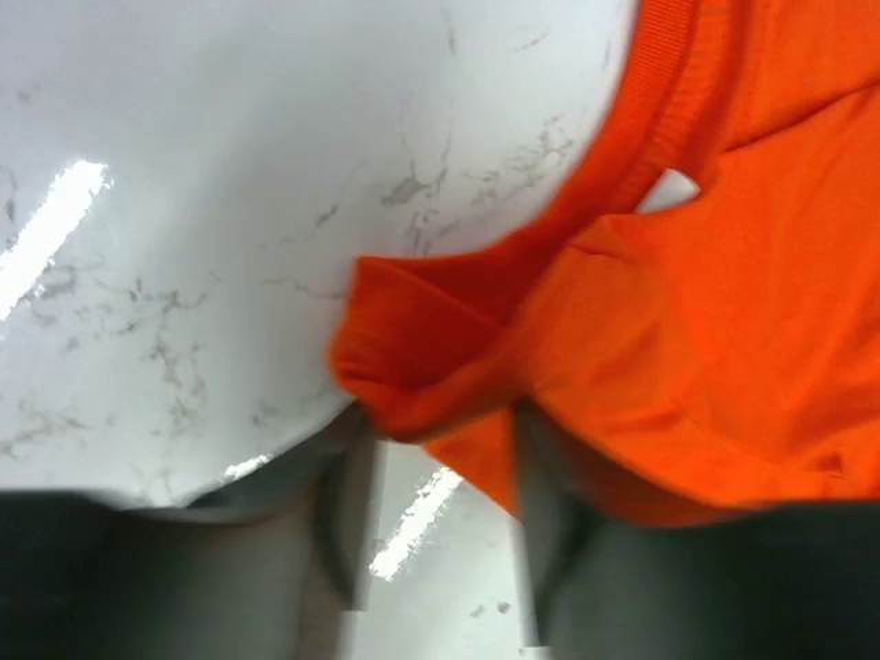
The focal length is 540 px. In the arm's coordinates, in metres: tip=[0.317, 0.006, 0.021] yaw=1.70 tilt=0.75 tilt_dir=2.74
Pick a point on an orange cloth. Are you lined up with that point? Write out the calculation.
Orange cloth: at (697, 337)
Spot straight below the gripper: (434, 394)
Gap right in the image ≈ 0.111 m
Gap up in the image ≈ 0.002 m
Image right, in the arm's axes = (cos(yaw), sin(yaw)) = (cos(1.70), sin(1.70)) = (-0.129, 0.992)
Image up, in the arm's axes = (-sin(yaw), cos(yaw)) = (-0.992, -0.129)
Move = gap right × image right + gap up × image up = 0.111 × (-0.129, 0.992) + 0.002 × (-0.992, -0.129) = (-0.016, 0.110) m
New position = tip + move = (0.317, 0.006) + (-0.016, 0.110) = (0.301, 0.116) m
Length of the move = √((-0.016)² + 0.110²) = 0.111 m
Lined up (within 0.02 m)? 0.111 ≥ 0.02, so no
